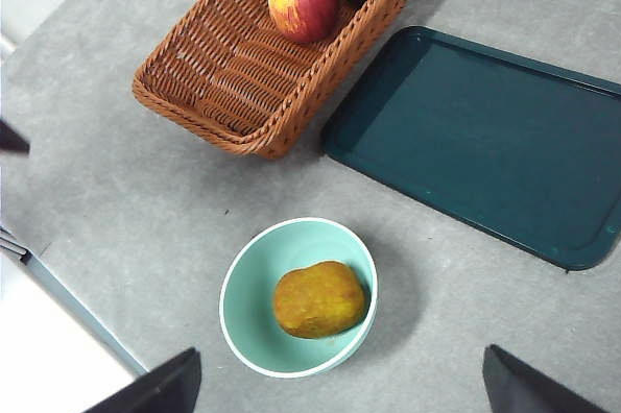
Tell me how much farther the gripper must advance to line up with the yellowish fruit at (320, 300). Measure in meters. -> 0.200 m
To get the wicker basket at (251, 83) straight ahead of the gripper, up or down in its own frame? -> up
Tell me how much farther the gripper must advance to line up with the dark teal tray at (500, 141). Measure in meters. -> 0.299 m
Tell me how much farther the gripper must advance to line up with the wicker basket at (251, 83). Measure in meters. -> 0.424 m
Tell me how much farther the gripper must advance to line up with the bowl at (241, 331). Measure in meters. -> 0.215 m
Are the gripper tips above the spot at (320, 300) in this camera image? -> no
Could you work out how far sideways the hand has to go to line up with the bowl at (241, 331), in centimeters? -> left: 7.9 cm
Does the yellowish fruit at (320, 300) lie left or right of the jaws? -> left
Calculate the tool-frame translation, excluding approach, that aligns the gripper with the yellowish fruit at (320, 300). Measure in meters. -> left: 0.016 m, down: 0.086 m
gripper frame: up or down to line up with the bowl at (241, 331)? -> down
